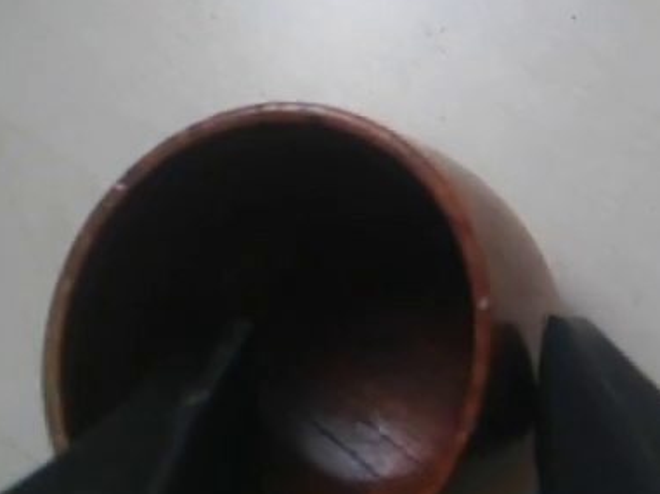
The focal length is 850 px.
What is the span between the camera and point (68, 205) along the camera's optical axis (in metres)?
0.234

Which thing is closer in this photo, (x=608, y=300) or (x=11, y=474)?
(x=608, y=300)

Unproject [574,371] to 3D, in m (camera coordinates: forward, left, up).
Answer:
(0.106, -0.030, -0.015)

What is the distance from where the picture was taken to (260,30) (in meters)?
0.223

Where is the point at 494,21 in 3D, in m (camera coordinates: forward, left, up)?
(0.201, -0.040, 0.055)

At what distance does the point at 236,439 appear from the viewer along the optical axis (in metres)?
0.118

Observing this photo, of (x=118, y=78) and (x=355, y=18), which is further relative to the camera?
(x=118, y=78)

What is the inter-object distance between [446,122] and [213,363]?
4.45 inches

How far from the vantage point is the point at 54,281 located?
0.759 ft

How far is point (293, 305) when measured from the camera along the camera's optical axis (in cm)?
17.0

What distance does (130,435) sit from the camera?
0.088 metres

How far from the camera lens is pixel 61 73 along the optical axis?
24.3cm

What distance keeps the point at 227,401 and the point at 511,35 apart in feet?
0.411

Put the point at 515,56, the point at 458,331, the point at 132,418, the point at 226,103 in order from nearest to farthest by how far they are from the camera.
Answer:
the point at 132,418, the point at 458,331, the point at 515,56, the point at 226,103

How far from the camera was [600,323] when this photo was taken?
18.1 cm

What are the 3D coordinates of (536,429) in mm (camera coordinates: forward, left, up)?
(132, -31, -28)

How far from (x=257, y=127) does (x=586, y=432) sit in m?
0.061

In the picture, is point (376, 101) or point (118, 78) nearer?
point (376, 101)

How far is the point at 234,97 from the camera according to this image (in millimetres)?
222

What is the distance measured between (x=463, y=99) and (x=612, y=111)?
1.38 inches

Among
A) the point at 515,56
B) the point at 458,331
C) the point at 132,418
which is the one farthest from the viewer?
the point at 515,56

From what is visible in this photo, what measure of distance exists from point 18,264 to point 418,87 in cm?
11.6
